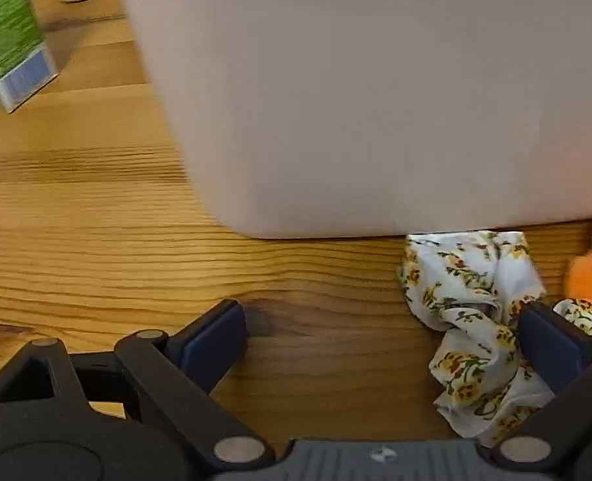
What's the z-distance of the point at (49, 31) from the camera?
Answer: about 30.4 cm
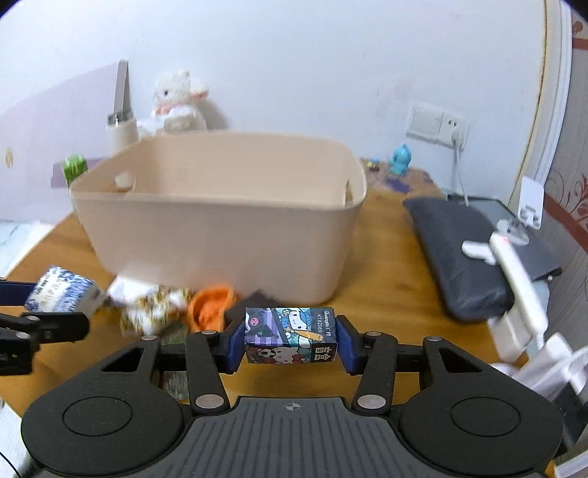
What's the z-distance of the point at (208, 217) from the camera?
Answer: about 19.3 cm
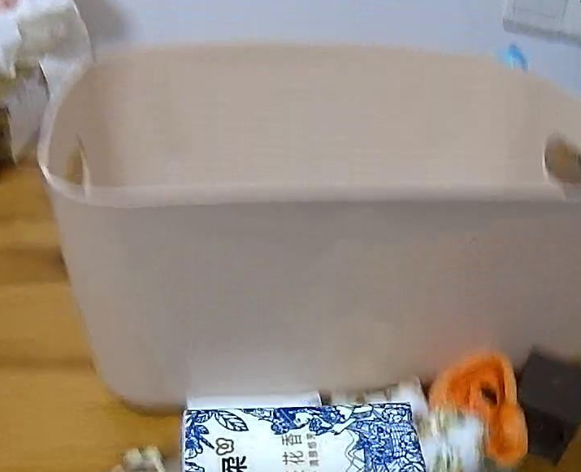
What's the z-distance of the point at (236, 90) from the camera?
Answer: about 38.2 cm
